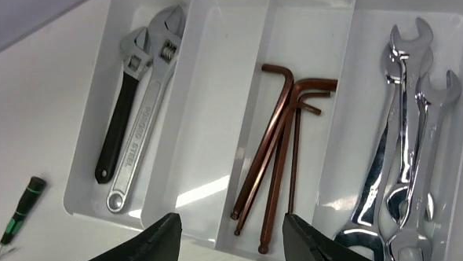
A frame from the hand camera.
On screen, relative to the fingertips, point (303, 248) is lower.
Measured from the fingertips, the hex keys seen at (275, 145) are 165mm away.
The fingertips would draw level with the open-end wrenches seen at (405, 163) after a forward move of 105mm.
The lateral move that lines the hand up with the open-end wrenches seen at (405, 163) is 152mm to the right.
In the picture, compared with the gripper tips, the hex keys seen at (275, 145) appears higher.
